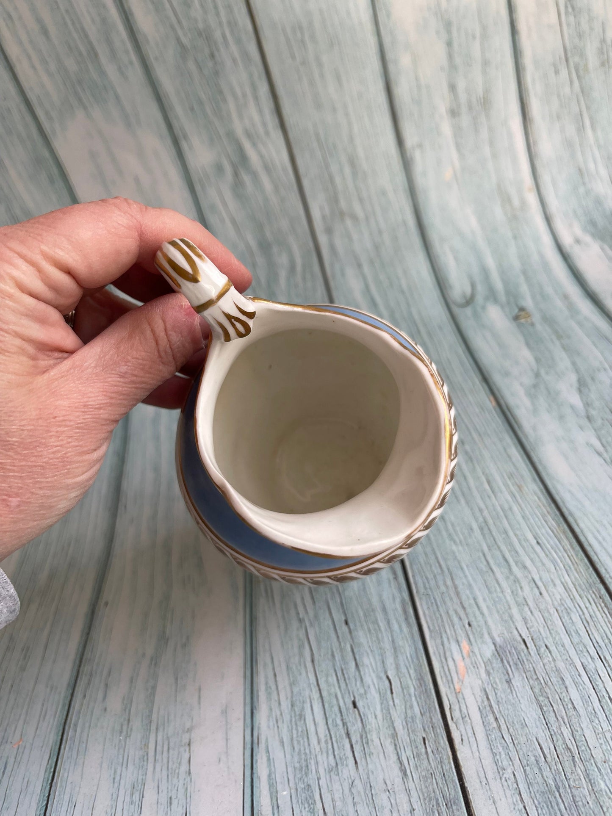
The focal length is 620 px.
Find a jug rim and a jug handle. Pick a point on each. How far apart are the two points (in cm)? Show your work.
Jug rim: at (448, 441), depth ≈ 16.4 cm
Jug handle: at (206, 289), depth ≈ 16.0 cm
Offset in the image plane ≈ 7.5 cm
Depth offset = 16.4 − 16.0 = 0.4 cm
Straight-line distance = √(offset in the image plane² + depth offset²) = √(7.5² + 0.4²) = 7.5 cm
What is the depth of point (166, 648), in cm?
21.9
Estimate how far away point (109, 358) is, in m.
0.175
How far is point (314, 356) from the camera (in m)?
0.216
